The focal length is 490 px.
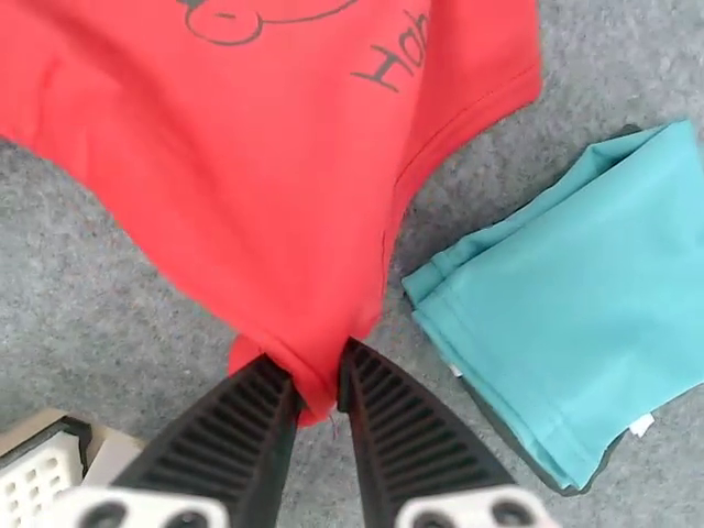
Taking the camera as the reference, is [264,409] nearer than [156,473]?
No

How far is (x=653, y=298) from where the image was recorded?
0.877ft

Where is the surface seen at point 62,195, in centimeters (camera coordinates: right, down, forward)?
(-13.9, -3.2, 23.1)

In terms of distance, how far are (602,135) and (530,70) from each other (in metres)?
0.07

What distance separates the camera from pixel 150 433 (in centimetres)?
25.6

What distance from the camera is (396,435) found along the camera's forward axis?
0.10 metres

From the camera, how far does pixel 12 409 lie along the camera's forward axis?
0.24 meters

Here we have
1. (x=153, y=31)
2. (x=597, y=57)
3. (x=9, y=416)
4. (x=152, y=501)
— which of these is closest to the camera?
(x=152, y=501)

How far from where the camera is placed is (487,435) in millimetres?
306

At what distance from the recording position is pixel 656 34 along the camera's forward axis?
0.29 meters

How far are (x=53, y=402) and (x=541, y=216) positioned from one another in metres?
0.26

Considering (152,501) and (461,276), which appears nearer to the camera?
(152,501)

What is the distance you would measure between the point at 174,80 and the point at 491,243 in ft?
0.54

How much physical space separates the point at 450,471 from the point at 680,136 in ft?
0.75

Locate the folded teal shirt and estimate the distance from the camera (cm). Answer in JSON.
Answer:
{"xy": [572, 319], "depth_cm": 25.9}

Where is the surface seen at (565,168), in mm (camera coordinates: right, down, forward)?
(117, -55, 287)

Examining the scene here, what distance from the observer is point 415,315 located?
251mm

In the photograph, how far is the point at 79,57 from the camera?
17.5 centimetres
